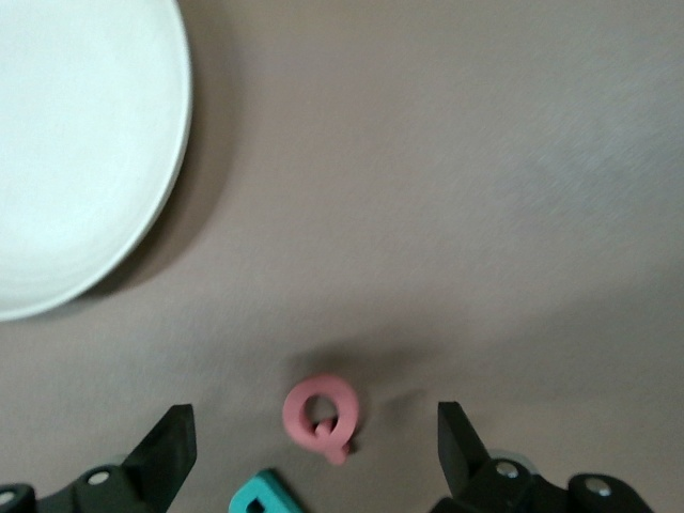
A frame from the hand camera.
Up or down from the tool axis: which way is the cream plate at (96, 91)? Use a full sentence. For pointing at the cream plate at (96, 91), the required vertical shift in gripper coordinates is up.
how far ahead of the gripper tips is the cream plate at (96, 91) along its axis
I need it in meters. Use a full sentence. The approach depth from the fingertips to the cream plate at (96, 91) is about 0.061 meters.
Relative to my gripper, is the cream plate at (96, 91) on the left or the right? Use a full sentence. Horizontally, the cream plate at (96, 91) is offset from the gripper to the left.
